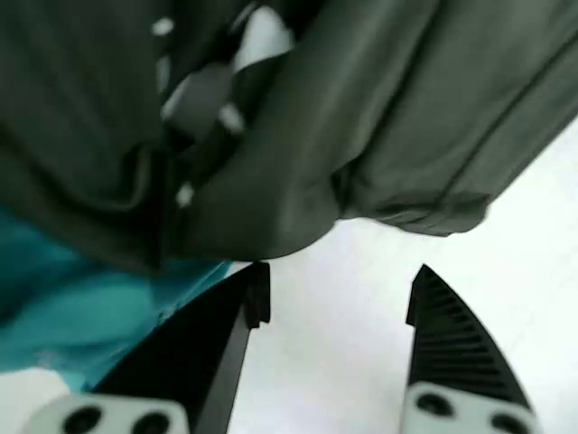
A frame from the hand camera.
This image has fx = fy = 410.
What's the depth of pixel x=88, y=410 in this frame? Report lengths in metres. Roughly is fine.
Close to 0.07 m.
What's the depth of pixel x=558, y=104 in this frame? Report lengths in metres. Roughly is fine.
Close to 0.14 m.
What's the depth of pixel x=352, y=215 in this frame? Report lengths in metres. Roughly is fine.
Close to 0.15 m.
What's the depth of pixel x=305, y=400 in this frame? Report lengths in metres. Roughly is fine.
Close to 0.20 m.
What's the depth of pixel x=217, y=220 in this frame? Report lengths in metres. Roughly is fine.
Close to 0.12 m.
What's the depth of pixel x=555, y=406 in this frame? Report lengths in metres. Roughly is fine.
Close to 0.20 m.
